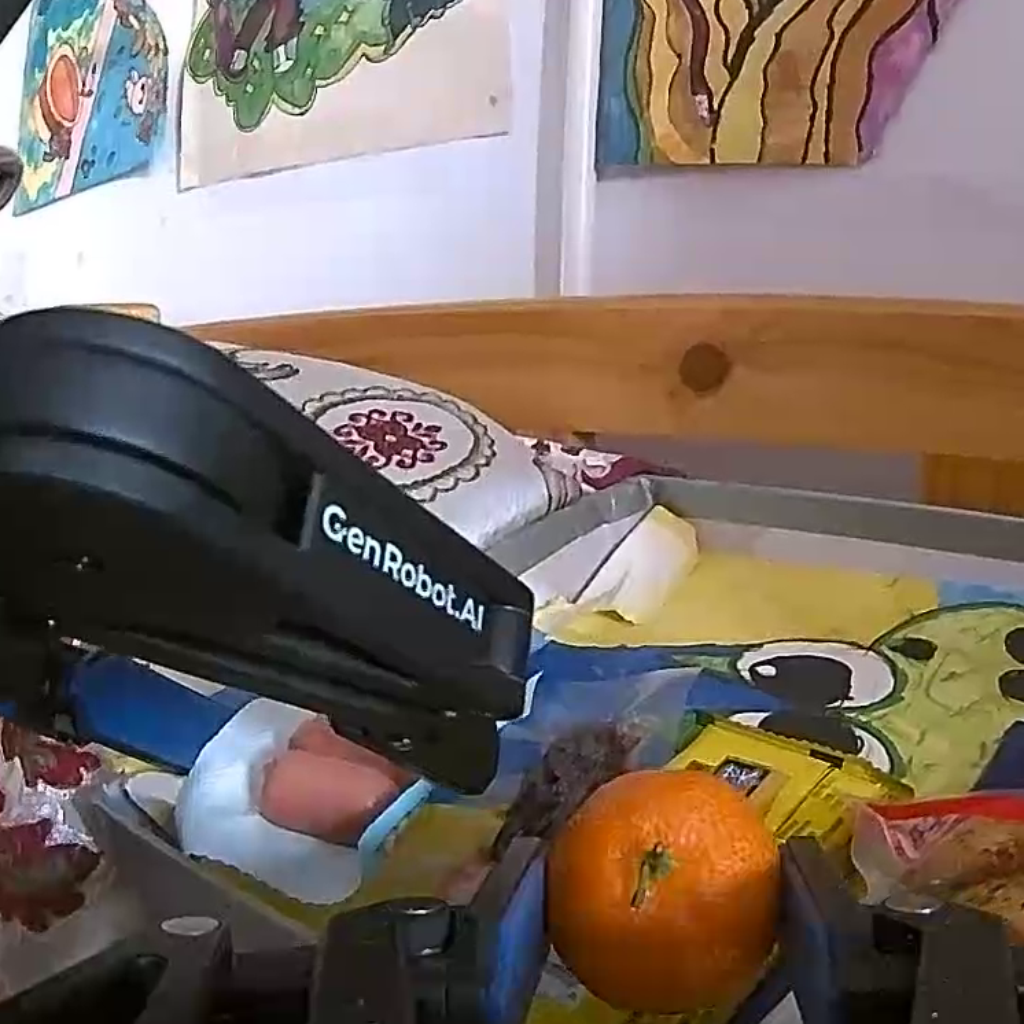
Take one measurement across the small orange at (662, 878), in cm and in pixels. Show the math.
Actual size ≈ 3.2 cm
Endpoints: (662, 772), (662, 1012)
Apparent size = 1012 - 772 = 240 px
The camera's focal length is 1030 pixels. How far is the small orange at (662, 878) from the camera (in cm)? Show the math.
Distance from the camera = focal length * actual size / apparent size = 1030 * 3.2 / 240 = 13.7 cm
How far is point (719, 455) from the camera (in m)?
0.387
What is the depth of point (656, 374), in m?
0.391
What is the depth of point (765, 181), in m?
0.422
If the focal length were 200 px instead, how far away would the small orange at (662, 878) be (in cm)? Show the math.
Distance from the camera = focal length * actual size / apparent size = 200 * 3.2 / 240 = 2.7 cm
